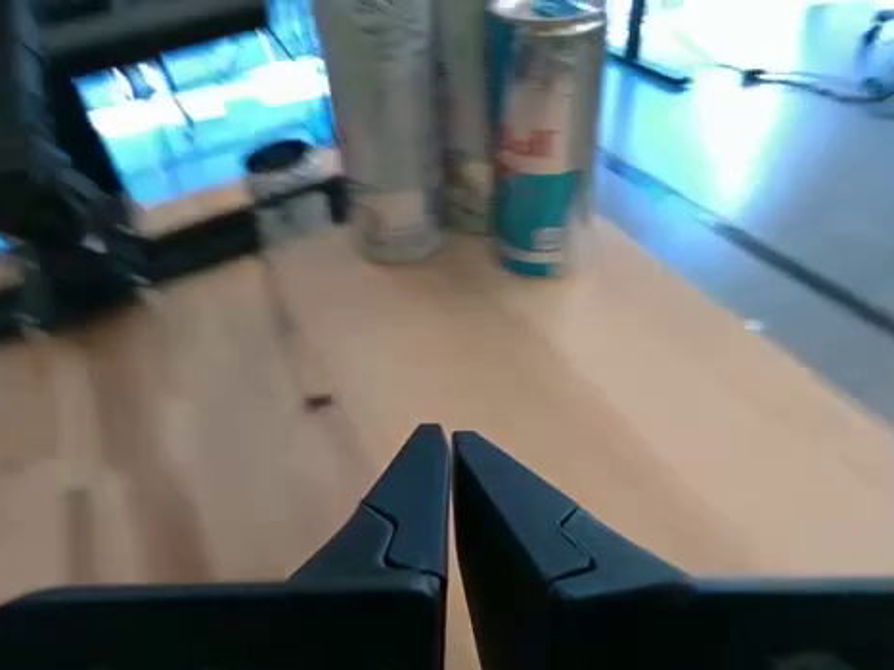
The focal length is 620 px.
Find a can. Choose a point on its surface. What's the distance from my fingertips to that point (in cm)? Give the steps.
Where the fingertips would meet: pixel (465, 449), depth ≈ 10.9 cm
Can: pixel (548, 31), depth ≈ 25.9 cm
Ahead = object depth − fingertip depth = 25.9 − 10.9 = 15.0 cm
Right of the fingertips ≈ 5.0 cm
Down from the fingertips ≈ -14.9 cm
Distance = √(ahead² + right² + down²) = √(15.0² + 5.0² + (-14.9)²) = 21.7 cm
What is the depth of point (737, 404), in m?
0.266
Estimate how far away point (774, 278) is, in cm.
179.5
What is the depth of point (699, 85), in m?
2.831
